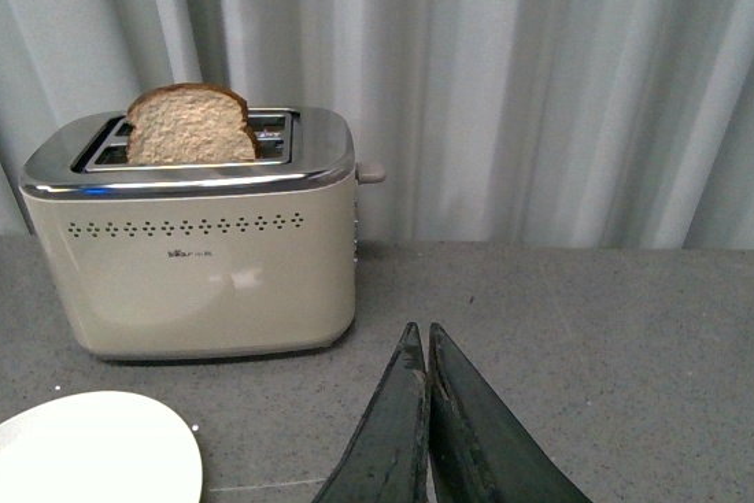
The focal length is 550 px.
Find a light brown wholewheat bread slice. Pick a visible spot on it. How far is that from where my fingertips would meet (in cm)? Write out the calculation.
Where the fingertips would meet: at (407, 337), depth ≈ 10.0 cm
Light brown wholewheat bread slice: at (192, 126), depth ≈ 41.8 cm
Forward = object depth - fingertip depth = 41.8 - 10.0 = 31.8 cm
Right of the fingertips ≈ -13.9 cm
Down from the fingertips ≈ -9.0 cm
Straight-line distance = sqrt(forward^2 + right^2 + down^2) = sqrt(31.8^2 + (-13.9)^2 + (-9.0)^2) = 35.9 cm
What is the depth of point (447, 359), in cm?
8.7
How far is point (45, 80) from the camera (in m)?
0.57
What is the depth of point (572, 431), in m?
0.42
